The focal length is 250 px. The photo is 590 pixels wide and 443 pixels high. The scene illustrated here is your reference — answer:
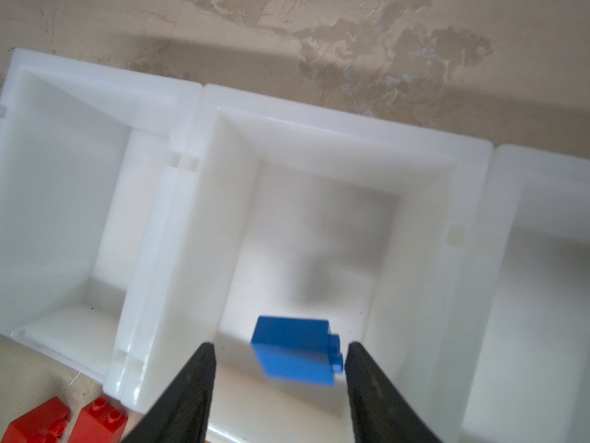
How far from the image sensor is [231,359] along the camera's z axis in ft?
0.595

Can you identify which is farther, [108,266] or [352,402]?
[108,266]

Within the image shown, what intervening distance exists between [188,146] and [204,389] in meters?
0.093

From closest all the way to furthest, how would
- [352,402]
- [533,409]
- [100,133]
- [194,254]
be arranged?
[352,402], [194,254], [533,409], [100,133]

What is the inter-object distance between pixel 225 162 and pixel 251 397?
140 mm

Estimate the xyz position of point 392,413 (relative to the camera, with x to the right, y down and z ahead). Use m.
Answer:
(0.024, 0.045, 0.065)

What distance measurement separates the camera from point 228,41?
0.199 meters

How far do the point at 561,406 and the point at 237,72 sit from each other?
0.296 meters

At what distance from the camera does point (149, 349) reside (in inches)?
4.45

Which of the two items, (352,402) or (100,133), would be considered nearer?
(352,402)

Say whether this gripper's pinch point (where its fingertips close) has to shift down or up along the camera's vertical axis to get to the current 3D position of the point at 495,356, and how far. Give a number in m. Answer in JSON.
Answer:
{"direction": "down", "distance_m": 0.028}

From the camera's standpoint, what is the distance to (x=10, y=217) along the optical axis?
0.480 feet

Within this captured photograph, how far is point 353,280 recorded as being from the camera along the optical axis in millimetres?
172

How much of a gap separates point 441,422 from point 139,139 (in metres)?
0.253

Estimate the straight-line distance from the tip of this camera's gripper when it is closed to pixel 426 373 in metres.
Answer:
0.055

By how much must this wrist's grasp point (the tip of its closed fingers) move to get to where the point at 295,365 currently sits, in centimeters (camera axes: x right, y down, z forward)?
(0.6, 1.8, 3.1)

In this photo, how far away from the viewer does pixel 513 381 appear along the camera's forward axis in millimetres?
158

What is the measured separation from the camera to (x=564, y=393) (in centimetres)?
15.5

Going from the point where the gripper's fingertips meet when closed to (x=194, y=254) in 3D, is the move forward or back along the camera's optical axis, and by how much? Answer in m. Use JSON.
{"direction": "forward", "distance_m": 0.032}

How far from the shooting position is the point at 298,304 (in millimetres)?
177

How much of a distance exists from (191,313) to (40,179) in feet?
0.447

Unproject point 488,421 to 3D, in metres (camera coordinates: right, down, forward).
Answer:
(0.117, 0.113, 0.159)

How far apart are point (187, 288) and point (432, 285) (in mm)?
112

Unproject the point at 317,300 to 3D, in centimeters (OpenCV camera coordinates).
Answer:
(1.5, 5.1, 17.5)

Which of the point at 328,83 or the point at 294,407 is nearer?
the point at 294,407

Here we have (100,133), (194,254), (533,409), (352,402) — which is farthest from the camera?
(100,133)

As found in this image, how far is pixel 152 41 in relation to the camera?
0.209 m
